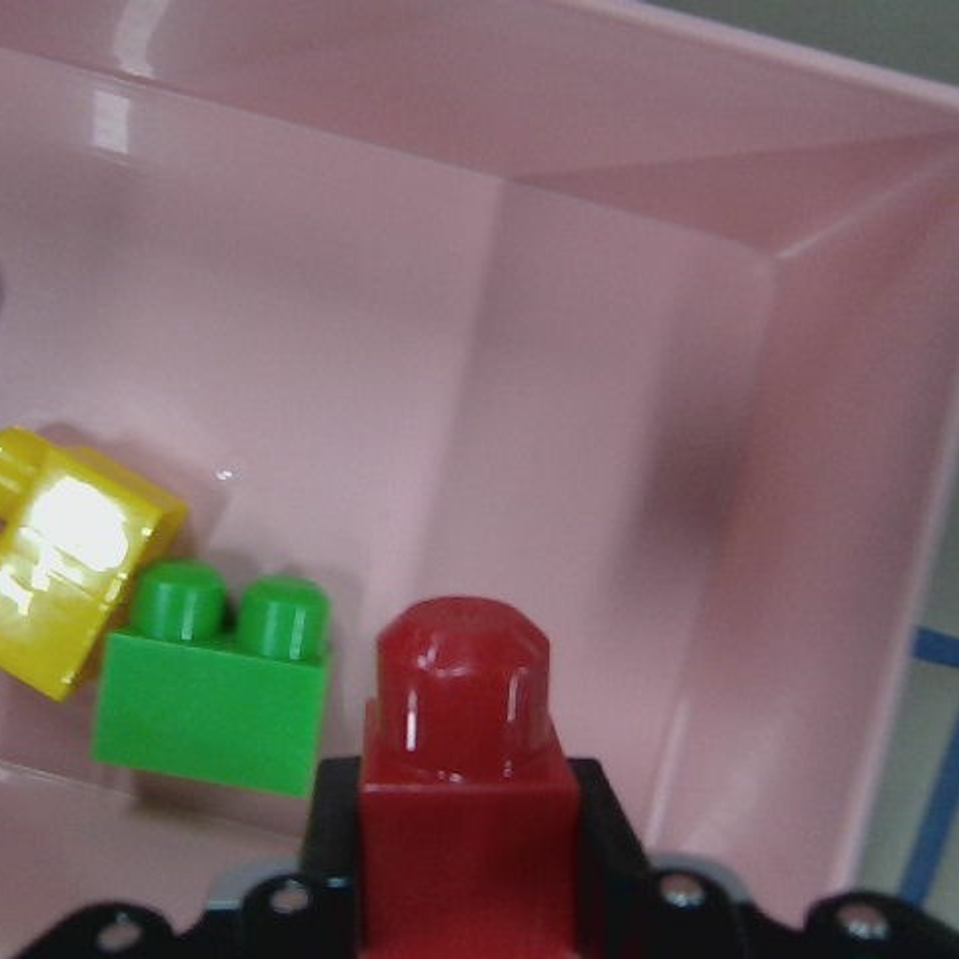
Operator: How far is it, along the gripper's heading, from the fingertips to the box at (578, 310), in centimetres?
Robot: 14.0 centimetres or so.
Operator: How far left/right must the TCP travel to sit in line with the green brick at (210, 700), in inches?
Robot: Should be 2.5 inches to the left.
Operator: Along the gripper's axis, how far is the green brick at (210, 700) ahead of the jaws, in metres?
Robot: Looks like 0.102 metres.
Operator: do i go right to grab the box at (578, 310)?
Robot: Yes
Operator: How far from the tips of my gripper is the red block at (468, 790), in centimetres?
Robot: Approximately 3.3 centimetres.
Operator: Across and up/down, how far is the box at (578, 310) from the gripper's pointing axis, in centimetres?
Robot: Move 4.6 centimetres to the right and 9.7 centimetres up.
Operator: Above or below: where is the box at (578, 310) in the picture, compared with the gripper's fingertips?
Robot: The box at (578, 310) appears above the gripper's fingertips in the picture.
